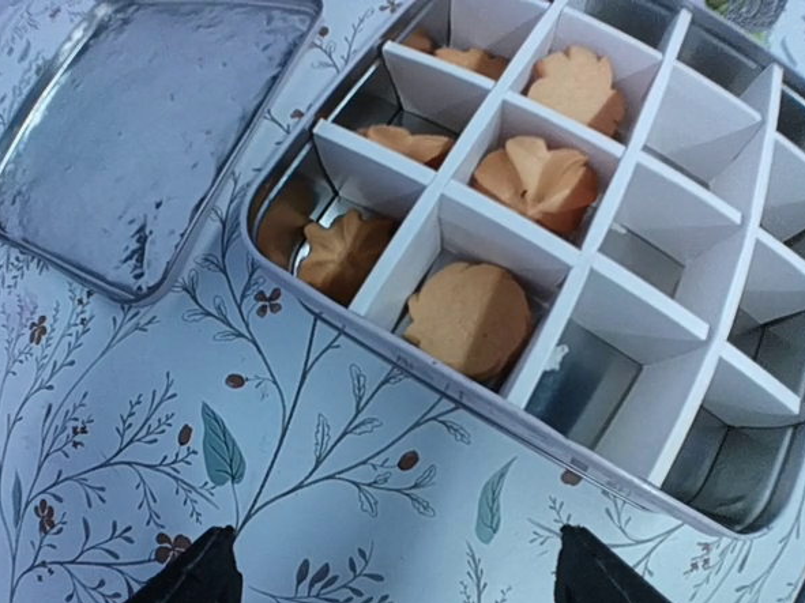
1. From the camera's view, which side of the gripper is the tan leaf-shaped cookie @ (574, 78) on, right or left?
right
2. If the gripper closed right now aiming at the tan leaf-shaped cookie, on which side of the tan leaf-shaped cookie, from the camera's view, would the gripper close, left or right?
left
